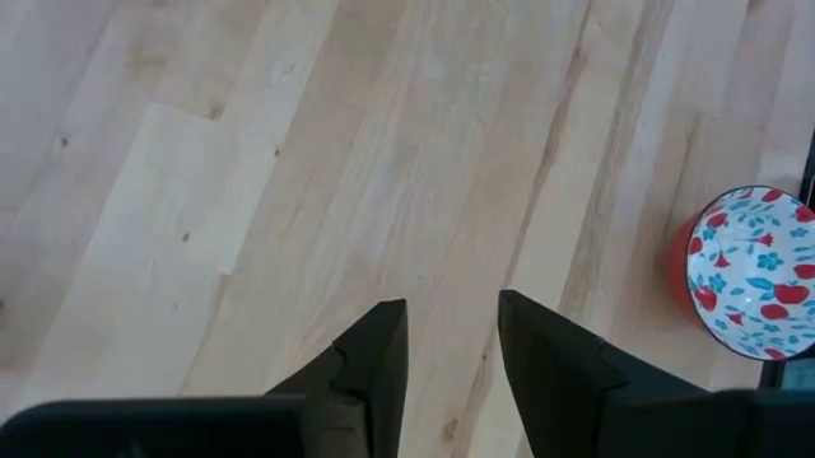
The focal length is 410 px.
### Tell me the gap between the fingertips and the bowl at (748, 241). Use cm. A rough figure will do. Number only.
33

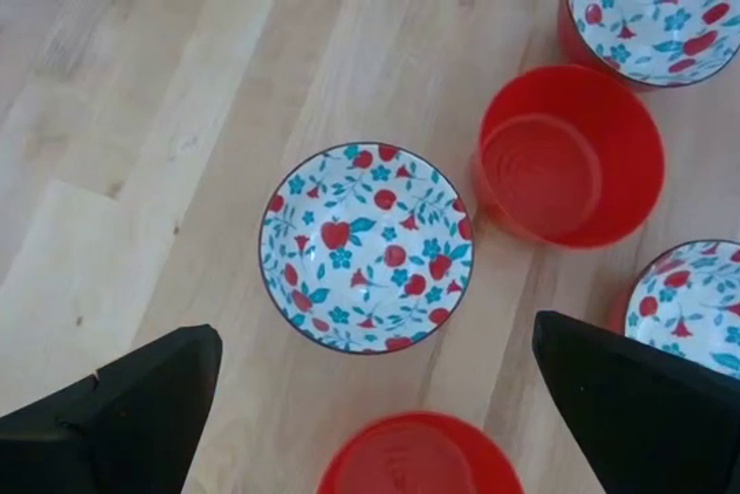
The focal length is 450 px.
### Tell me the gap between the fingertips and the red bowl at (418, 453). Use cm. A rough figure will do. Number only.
21

